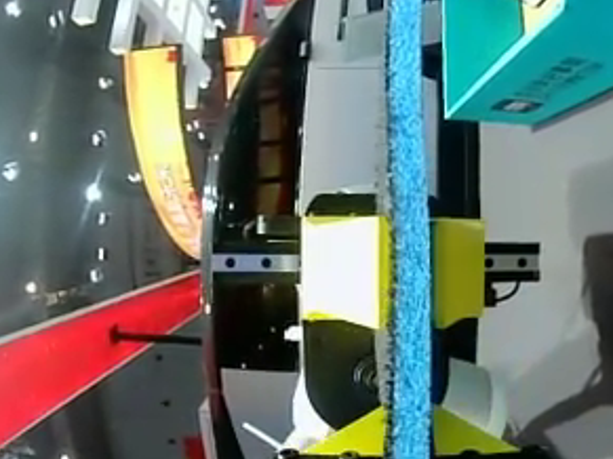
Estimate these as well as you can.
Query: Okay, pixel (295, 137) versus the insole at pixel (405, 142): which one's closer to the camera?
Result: insole at pixel (405, 142)
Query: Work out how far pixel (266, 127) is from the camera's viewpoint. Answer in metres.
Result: 2.63
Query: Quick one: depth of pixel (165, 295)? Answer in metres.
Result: 7.01
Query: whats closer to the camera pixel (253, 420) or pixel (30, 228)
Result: pixel (253, 420)
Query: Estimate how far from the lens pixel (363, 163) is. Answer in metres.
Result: 2.56
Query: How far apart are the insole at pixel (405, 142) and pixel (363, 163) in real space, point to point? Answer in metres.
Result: 2.53
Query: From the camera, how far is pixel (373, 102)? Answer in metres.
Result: 2.56
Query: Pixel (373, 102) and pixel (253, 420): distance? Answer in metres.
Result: 2.10
